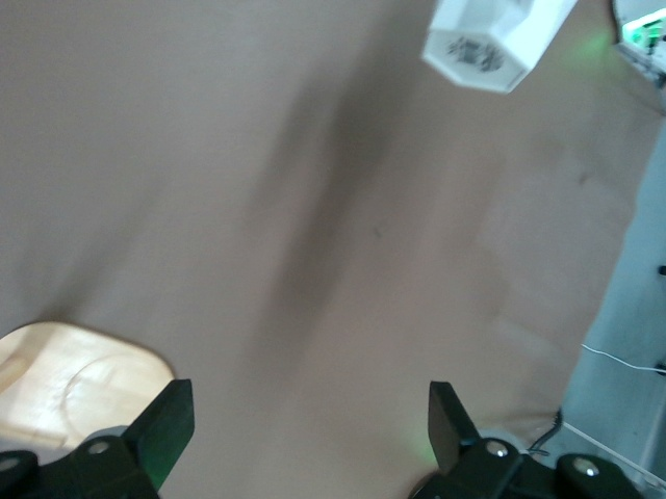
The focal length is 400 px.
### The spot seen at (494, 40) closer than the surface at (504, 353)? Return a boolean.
True

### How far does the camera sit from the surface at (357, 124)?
61.5cm.

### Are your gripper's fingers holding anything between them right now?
No, there is nothing held between the fingers.

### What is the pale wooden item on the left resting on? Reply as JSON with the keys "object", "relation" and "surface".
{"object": "pale wooden item", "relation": "on", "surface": "brownish-grey surface"}

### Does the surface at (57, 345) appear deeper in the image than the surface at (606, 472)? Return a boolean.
True

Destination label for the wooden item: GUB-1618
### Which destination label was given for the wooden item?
GUB-1618

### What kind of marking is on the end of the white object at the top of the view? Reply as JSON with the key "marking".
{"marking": "dark printed blocky code-like pattern"}

